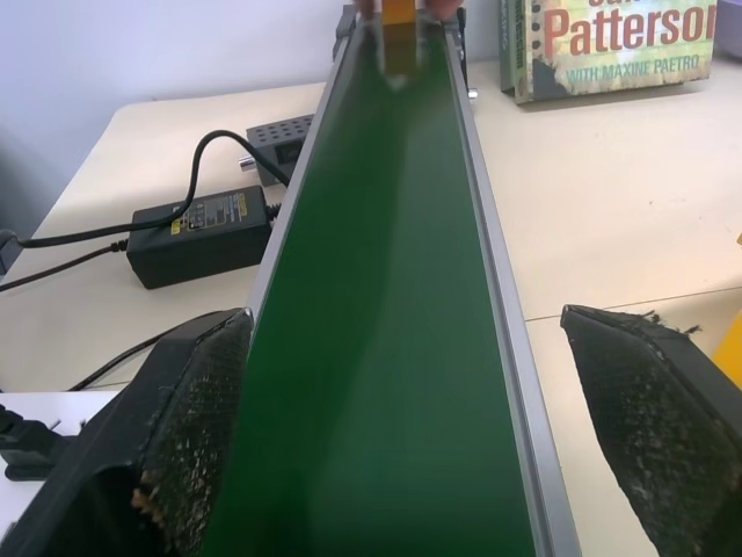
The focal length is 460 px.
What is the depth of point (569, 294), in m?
0.269
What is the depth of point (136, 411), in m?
0.061
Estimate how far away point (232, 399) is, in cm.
8.7
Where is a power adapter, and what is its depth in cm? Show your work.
Location: (220, 237)
Edge pixels: (126, 255), (269, 220)
Span in pixels = √((269 - 126)² + (255 - 220)²) = 147 px
Actual span ≈ 9.2 cm
Depth = focal length · actual span / span in pixels = 460 · 9.2 / 147 = 28.8 cm
